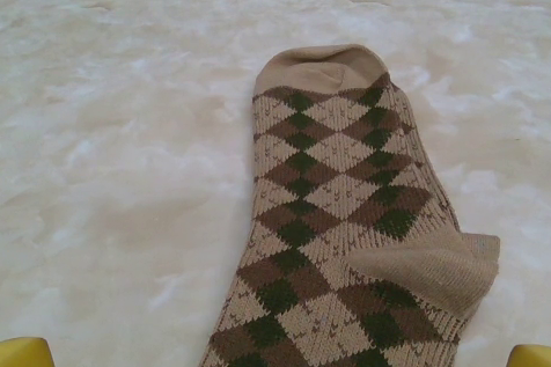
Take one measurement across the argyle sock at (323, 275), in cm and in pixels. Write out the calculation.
Actual span ≈ 8.6 cm
Edge pixels: (244, 254), (471, 314)
Span in pixels = √((471 - 244)² + (314 - 254)²) = 235 px
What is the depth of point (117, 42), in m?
0.32
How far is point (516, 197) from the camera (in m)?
0.21
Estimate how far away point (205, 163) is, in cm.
23.5
